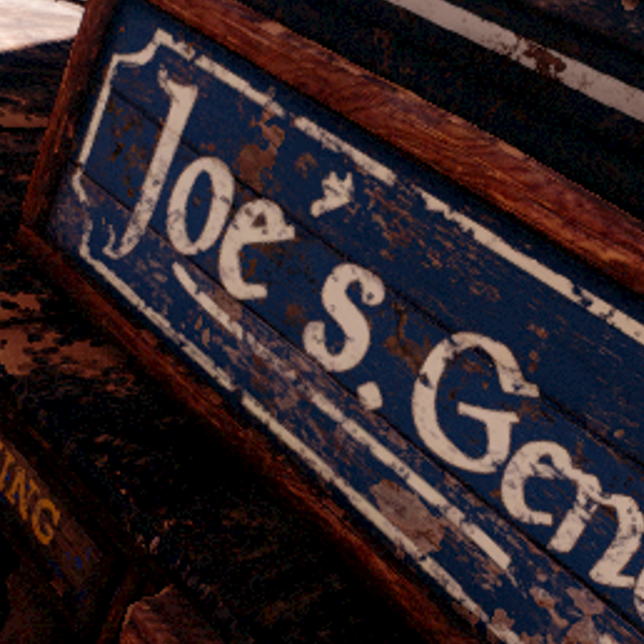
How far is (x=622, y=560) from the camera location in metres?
1.27

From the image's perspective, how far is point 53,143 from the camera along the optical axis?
2.39 metres

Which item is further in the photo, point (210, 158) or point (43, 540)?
point (43, 540)

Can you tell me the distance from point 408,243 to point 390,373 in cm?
26

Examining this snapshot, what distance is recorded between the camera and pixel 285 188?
183cm

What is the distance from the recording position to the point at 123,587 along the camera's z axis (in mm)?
2188

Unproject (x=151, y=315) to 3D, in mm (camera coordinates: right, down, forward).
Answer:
(-412, -9, 2128)

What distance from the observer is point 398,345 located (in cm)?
161

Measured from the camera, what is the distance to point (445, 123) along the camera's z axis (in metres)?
1.52

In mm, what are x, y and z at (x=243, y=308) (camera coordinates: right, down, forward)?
(-166, -27, 1906)

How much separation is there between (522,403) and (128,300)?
1.17 metres

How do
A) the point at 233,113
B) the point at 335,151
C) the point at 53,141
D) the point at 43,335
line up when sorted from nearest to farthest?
the point at 335,151 < the point at 233,113 < the point at 43,335 < the point at 53,141

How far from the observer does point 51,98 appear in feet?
12.1

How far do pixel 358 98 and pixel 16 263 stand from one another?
3.98 ft

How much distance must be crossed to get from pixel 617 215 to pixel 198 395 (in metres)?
1.09

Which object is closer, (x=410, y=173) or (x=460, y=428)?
(x=460, y=428)

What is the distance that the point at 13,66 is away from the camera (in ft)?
12.9

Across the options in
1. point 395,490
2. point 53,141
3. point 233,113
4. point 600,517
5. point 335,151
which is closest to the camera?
point 600,517

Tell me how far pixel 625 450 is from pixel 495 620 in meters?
0.42

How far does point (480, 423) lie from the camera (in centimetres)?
147

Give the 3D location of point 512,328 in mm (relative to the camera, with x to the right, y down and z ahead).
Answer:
(357, 13, 1433)

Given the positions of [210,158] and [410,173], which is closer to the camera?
[410,173]

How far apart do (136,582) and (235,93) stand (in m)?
1.26
